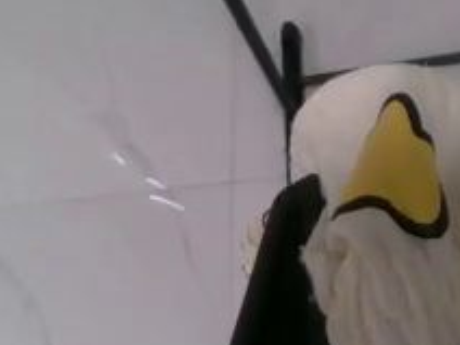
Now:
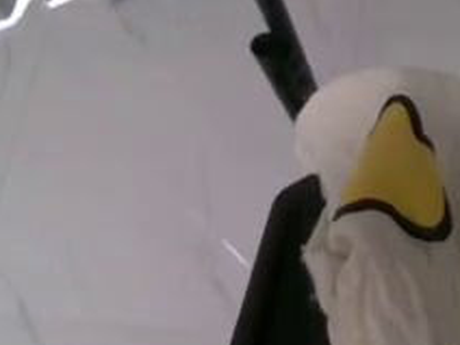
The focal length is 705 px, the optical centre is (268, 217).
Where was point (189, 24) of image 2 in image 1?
out of view
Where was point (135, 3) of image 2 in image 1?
out of view
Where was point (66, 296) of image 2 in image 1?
out of view
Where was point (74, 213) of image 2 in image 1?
out of view
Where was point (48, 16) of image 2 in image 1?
out of view
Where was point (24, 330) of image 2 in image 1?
out of view
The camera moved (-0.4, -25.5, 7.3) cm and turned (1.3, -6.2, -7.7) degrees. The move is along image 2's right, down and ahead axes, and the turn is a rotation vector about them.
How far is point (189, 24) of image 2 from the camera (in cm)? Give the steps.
Match in image 1: out of view, so can't triangulate
Depth ≈ 158.0 cm
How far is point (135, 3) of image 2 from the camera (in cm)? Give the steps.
Match in image 1: out of view, so can't triangulate
Depth ≈ 164.9 cm
